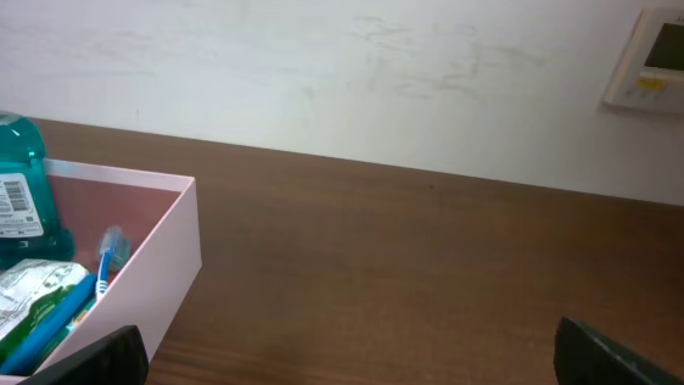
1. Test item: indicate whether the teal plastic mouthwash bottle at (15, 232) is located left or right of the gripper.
Left
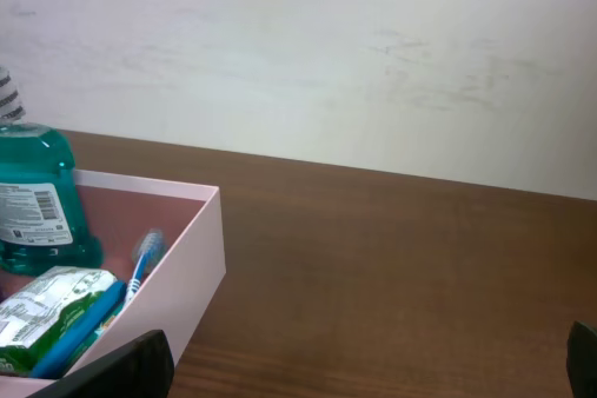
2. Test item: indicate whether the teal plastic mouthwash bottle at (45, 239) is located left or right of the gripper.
Left
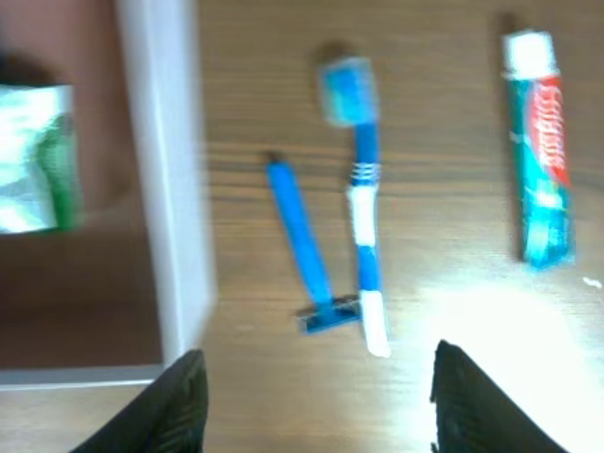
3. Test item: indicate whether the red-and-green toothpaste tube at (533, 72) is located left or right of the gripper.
Right
